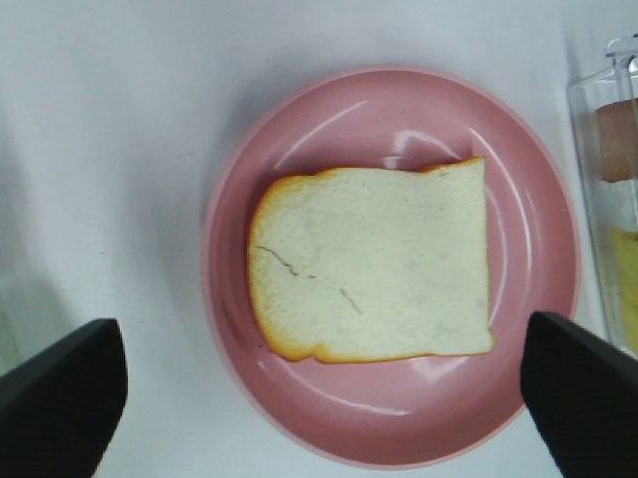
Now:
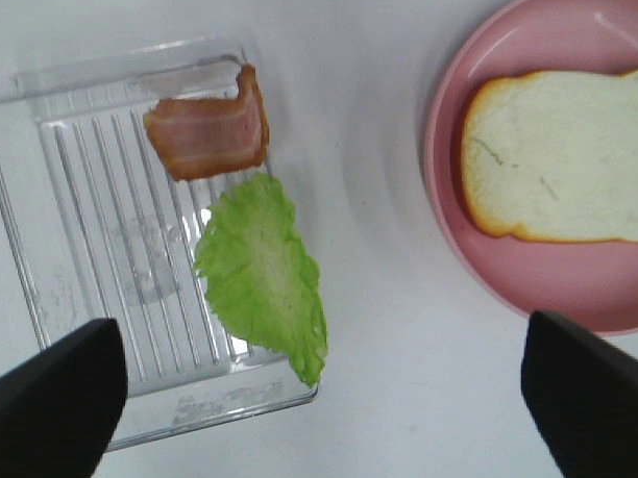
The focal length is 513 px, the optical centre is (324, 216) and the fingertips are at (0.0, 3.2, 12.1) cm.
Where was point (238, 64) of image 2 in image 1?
out of view
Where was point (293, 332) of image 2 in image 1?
out of view
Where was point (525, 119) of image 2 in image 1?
[321, 222]
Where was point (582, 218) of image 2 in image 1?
[389, 332]
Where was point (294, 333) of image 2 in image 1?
out of view
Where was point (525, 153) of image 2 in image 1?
[323, 262]
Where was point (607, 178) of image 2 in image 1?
[414, 286]
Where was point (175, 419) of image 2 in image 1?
out of view
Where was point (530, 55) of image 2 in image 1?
[326, 150]
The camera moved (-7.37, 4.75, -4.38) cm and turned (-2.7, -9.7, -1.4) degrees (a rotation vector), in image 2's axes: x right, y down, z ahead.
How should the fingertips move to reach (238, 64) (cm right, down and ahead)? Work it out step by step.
Match in image 1: out of view, so can't triangulate
Estimated depth ~ 25.8 cm
Right of the camera = (x - centre x) * depth / focal length = (238 - 324) * 25.8 / 513 = -4.3 cm
Down from the camera = (y - centre y) * depth / focal length = (64 - 216) * 25.8 / 513 = -7.6 cm
From the fingertips = (right, down, depth) - fingertips = (-4.3, -7.6, 25.8) - (0.0, 3.2, 12.1) = (-4.3, -10.8, 13.7) cm
Would the fingertips close on that exact spot? no
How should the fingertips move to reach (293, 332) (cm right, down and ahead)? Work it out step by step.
Match in image 1: out of view, so can't triangulate
Estimated depth ~ 28.4 cm
Right of the camera = (x - centre x) * depth / focal length = (293 - 324) * 28.4 / 513 = -1.7 cm
Down from the camera = (y - centre y) * depth / focal length = (332 - 216) * 28.4 / 513 = 6.4 cm
From the fingertips = (right, down, depth) - fingertips = (-1.7, 6.4, 28.4) - (0.0, 3.2, 12.1) = (-1.7, 3.2, 16.3) cm
Would the fingertips close on that exact spot? no
